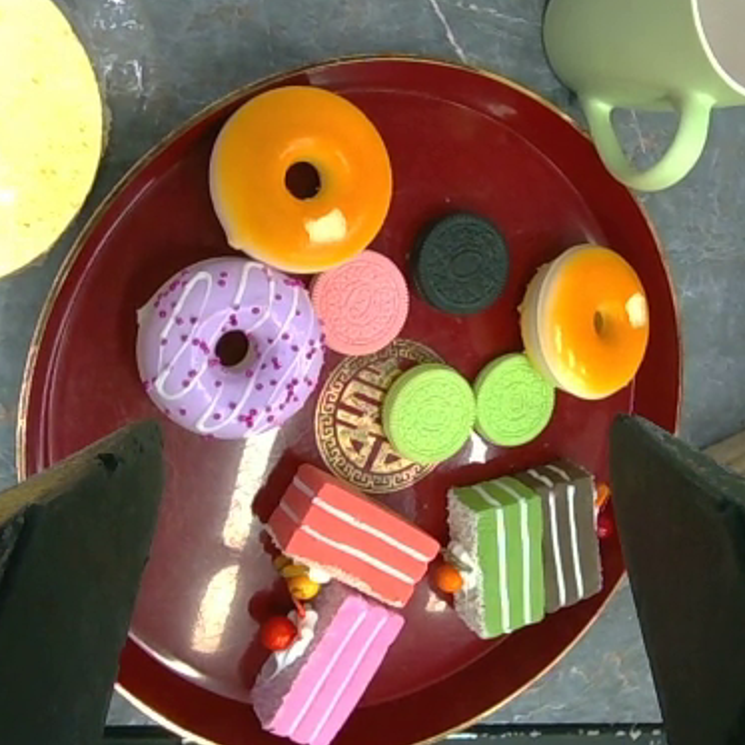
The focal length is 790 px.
**The pale-green mug near 676,4 moves left: farther from gripper?
(a) No
(b) Yes**
(a)

**Which lateral direction decreases the gripper's distance from the red cake slice near 326,524?
(a) right
(b) left**
(b)

**Toward the orange donut near 298,170: must the pale-green mug near 676,4 shift left or right in the frame?
(a) left
(b) right**
(a)

**To sit in the horizontal centre of the image, should the purple donut near 228,294 move right or left?
(a) right
(b) left**
(a)

